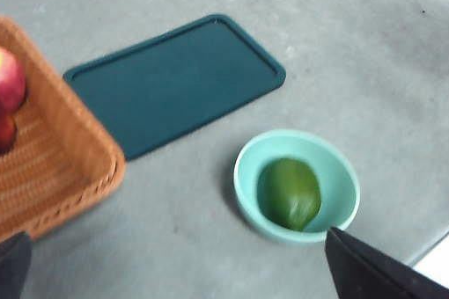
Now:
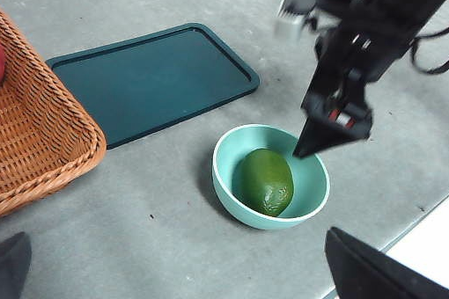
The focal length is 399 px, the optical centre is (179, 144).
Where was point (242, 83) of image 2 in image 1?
[267, 78]
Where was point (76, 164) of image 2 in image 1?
[96, 188]
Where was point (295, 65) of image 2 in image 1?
[326, 52]
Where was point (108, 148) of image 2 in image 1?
[130, 160]
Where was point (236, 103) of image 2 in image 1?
[261, 101]
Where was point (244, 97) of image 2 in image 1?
[269, 93]
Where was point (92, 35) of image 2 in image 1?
[111, 37]
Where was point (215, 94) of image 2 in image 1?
[238, 93]
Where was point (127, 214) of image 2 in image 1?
[151, 229]
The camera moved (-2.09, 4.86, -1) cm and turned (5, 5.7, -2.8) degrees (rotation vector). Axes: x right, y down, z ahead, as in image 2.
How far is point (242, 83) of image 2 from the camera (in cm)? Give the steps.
Same point in image 1: (267, 78)
Lens distortion: small
With the camera's turn undone = (267, 78) rotated by (-5, -5.7, 2.8) degrees = (228, 117)
Parallax in y = 117 - 83 = 34 px
Pixels from centre = 117 - 144 = -27 px
Depth = (focal length * move down - pixels from centre * move ahead) / parallax = (399 * 4.86 - (-27) * (-1)) / 34 = (1939.14 - 27) / 34 = 1912.14 / 34 = 56.2 cm
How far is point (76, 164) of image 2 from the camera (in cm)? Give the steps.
Same point in image 1: (96, 188)
Lens distortion: small
With the camera's turn undone = (96, 188) rotated by (-5, -5.7, 2.8) degrees = (49, 220)
Parallax in y = 220 - 164 = 56 px
Pixels from centre = 220 - 144 = 76 px
Depth = (focal length * move down - pixels from centre * move ahead) / parallax = (399 * 4.86 - 76 * (-1)) / 56 = (1939.14 - (-76)) / 56 = 2015.14 / 56 = 36.0 cm
